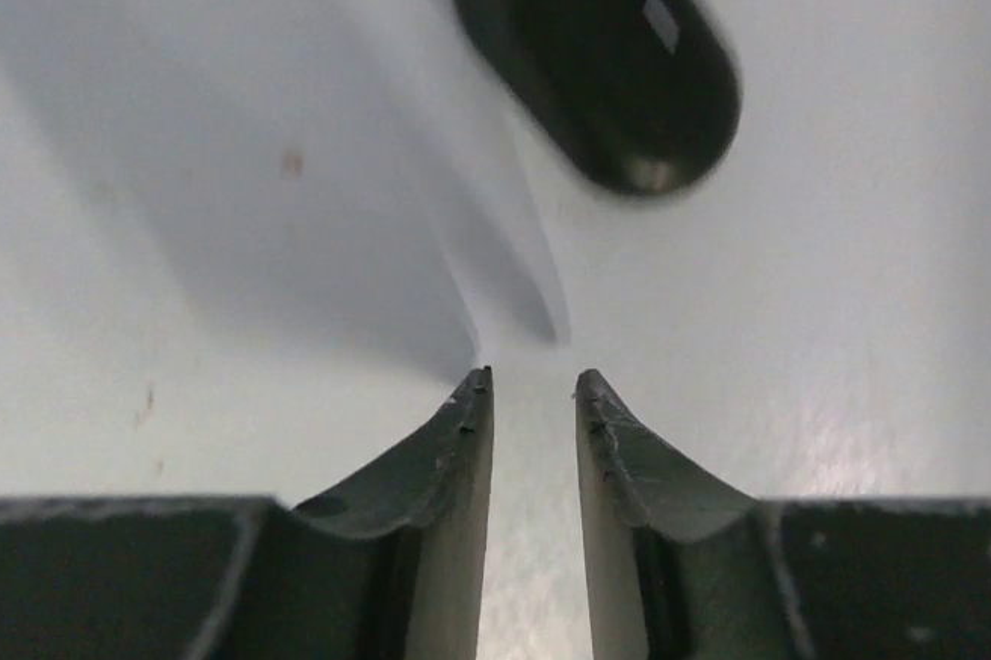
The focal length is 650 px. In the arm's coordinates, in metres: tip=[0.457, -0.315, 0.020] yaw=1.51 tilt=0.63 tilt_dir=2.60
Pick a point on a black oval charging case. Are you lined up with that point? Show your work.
Black oval charging case: at (586, 27)
Where the gripper would land if lowered straight down: (525, 373)
Gap right in the image ≈ 0.003 m
Gap up in the image ≈ 0.074 m
Image right, in the arm's axes = (cos(yaw), sin(yaw)) = (cos(1.51), sin(1.51)) = (0.061, 0.998)
Image up, in the arm's axes = (-sin(yaw), cos(yaw)) = (-0.998, 0.061)
Move = gap right × image right + gap up × image up = 0.003 × (0.061, 0.998) + 0.074 × (-0.998, 0.061) = (-0.074, 0.008) m
Goal = tip + move = (0.457, -0.315) + (-0.074, 0.008) = (0.383, -0.307) m
Distance to move = √((-0.074)² + 0.008²) = 0.074 m
Lined up (within 0.02 m)? 0.074 ≥ 0.02, so no
